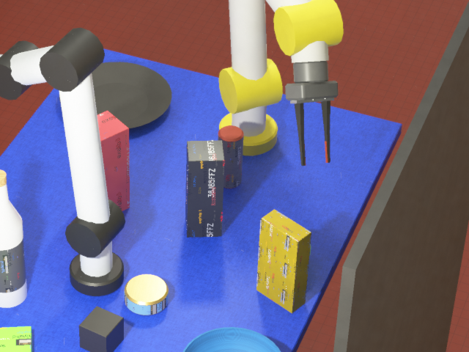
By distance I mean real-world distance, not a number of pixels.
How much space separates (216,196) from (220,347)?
0.342 m

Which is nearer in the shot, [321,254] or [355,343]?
[355,343]

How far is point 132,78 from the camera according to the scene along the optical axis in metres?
3.584

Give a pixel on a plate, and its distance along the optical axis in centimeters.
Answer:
(130, 92), 355.2 centimeters

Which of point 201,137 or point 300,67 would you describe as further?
point 201,137

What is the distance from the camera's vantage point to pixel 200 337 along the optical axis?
2.910 m

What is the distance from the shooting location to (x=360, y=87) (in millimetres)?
5190

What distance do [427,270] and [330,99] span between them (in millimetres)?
390

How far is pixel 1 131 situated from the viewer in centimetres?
494.7

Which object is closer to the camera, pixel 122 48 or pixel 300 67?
pixel 300 67

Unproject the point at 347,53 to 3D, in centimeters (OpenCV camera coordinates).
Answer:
(38.4, -41.6, 533.8)

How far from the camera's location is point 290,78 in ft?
17.108

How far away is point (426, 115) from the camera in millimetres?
2576

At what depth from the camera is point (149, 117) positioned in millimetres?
3466

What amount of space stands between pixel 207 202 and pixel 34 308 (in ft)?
1.321

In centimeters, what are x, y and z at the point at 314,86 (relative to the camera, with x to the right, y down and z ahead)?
(15.7, -17.6, 308.8)

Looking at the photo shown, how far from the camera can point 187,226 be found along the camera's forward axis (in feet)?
10.413

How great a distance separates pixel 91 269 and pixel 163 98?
61.0cm
